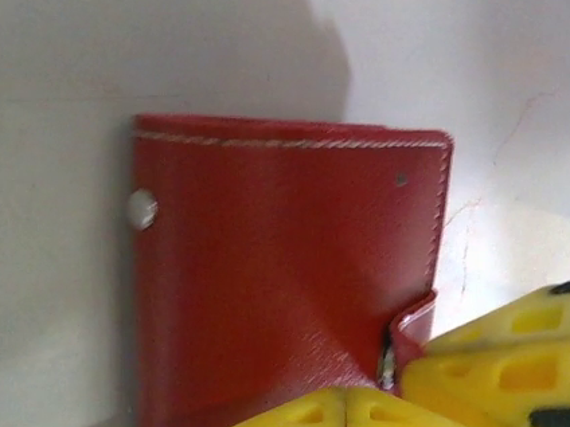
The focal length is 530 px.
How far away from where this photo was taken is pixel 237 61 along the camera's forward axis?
0.367 feet

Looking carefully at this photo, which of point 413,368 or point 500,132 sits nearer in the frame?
point 413,368

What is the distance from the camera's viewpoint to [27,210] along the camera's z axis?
9.4 centimetres

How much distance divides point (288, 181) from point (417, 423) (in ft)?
0.147

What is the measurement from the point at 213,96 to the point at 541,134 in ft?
0.512

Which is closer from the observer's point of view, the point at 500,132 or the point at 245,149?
the point at 245,149

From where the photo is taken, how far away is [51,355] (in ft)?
0.339

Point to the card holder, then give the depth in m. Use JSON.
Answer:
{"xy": [272, 246], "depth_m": 0.096}

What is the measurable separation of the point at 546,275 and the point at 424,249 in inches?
6.36

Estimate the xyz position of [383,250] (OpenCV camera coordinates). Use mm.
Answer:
(22, 8, 113)

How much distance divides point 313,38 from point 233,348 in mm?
72

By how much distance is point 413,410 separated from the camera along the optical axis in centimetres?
7.8

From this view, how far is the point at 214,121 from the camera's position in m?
0.096

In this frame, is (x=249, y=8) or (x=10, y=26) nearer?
(x=10, y=26)

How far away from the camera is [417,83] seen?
0.151m

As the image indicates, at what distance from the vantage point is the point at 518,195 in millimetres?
209

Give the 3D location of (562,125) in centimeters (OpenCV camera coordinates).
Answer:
(12.2, -3.9, 22.0)

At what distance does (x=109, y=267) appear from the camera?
106 mm
